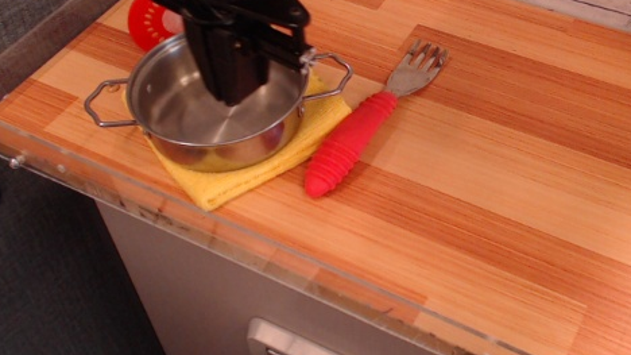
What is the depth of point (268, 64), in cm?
41.0
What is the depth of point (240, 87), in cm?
39.6
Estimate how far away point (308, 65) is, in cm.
37.4
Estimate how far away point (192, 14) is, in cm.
38.4
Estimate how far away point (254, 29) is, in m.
0.380
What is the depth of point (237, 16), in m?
0.376
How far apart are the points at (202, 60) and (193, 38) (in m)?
0.013
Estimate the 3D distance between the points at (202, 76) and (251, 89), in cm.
2.5
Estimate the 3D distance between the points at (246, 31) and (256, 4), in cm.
1.7
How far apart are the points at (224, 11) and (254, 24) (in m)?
0.022
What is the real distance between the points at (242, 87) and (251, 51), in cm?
2.0
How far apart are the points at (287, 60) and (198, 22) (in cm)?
4.9
